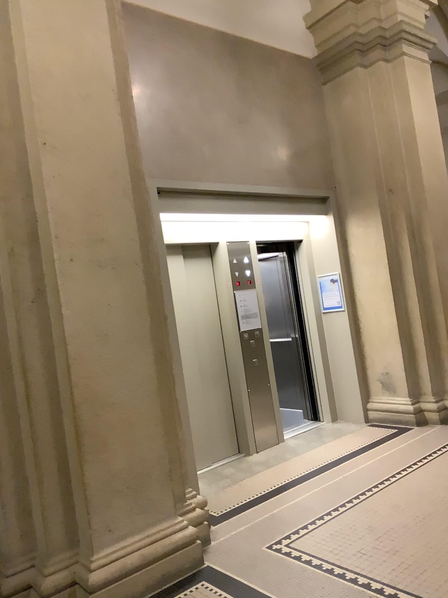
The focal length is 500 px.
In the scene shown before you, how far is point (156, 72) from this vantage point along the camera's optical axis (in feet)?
14.3

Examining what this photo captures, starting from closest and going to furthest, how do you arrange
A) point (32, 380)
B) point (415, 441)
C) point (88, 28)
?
point (32, 380), point (88, 28), point (415, 441)

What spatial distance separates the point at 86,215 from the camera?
9.46 ft

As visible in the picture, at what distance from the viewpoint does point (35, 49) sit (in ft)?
9.15

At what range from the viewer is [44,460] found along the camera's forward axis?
276 cm

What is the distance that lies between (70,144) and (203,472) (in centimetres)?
312

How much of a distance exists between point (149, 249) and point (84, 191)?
0.59m

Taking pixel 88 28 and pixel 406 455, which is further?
pixel 406 455

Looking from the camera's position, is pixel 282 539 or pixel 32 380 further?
pixel 282 539

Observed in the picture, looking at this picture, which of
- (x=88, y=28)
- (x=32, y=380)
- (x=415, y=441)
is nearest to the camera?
(x=32, y=380)

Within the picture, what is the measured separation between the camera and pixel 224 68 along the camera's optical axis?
4938 mm

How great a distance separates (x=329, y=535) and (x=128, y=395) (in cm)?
153

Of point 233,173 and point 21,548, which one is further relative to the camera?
point 233,173

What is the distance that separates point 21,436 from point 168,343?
1090 millimetres

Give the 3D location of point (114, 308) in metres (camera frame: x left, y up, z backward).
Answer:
(0.64, -0.09, -2.93)

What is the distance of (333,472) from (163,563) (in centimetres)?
185

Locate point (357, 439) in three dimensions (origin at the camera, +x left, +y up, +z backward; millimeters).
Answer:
(-1350, -1476, -4992)

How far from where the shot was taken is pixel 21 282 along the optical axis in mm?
2848

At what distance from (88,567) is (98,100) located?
2673mm

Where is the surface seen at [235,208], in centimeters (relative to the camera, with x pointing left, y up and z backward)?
(-13, 84, -490)

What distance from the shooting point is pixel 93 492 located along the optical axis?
9.04ft

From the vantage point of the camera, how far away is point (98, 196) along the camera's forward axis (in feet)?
9.68

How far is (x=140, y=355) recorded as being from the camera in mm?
3012
